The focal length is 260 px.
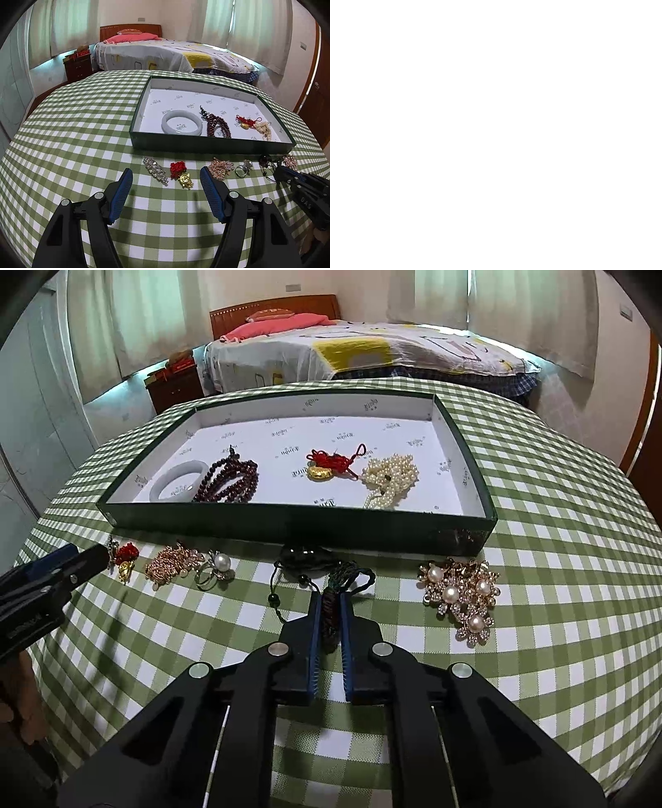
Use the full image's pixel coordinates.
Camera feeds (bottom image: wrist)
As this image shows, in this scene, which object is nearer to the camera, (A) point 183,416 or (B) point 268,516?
(B) point 268,516

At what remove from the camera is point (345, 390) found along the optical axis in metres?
0.269

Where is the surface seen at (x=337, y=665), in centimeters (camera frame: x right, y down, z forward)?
(0.3, 6.3, 11.3)

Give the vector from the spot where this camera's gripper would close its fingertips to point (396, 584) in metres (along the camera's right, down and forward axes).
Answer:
(0.036, -0.010, 0.011)

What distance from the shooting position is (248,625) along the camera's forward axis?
0.426 feet

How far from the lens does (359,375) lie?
0.545 m

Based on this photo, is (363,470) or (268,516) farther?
(363,470)

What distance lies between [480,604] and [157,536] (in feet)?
0.785

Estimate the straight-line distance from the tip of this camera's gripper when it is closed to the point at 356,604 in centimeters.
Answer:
1.3

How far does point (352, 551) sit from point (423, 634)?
0.067m

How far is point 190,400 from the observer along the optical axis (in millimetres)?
1685

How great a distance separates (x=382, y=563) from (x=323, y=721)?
0.311ft

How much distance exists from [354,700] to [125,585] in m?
0.189

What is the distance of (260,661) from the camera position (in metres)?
0.071

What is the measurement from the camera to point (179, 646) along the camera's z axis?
4.74 inches

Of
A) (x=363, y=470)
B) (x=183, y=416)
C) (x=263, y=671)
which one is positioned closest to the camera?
(x=263, y=671)

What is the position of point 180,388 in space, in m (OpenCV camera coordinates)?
(-1.231, -1.222, 1.557)

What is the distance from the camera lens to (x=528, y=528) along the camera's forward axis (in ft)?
0.519

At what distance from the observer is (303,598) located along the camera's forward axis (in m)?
0.139

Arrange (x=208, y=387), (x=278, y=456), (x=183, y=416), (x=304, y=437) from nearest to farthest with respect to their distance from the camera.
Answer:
(x=278, y=456) → (x=304, y=437) → (x=183, y=416) → (x=208, y=387)

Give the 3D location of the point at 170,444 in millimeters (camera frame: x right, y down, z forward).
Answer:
(-209, -120, 267)

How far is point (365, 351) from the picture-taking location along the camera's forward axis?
50.9 centimetres

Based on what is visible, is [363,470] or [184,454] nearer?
[363,470]

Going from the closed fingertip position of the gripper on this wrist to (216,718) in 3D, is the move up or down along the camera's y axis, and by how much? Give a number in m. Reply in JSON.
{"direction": "down", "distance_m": 0.019}

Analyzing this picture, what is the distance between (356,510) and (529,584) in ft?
0.407

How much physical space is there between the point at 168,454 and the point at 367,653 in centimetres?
32.7

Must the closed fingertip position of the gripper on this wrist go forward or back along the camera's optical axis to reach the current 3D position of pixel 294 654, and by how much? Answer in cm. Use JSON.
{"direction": "back", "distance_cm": 5.0}
